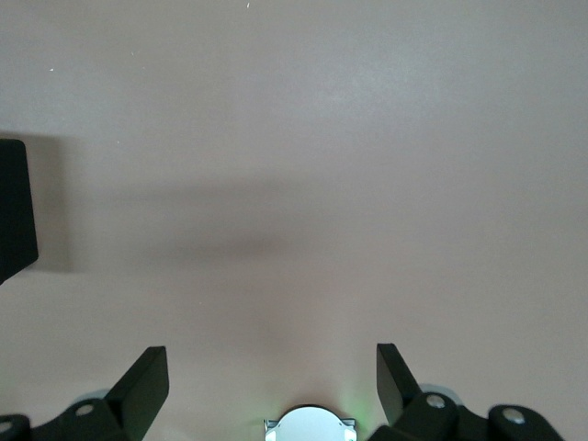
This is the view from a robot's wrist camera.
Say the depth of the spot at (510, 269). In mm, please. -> ~641 mm
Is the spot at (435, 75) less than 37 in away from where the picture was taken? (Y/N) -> Y
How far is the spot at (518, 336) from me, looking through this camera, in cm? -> ~67.4 cm
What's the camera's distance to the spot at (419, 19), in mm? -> ~544 mm
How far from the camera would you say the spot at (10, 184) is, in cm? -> ~57.3 cm
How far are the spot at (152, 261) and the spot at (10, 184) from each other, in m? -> ~0.256 m
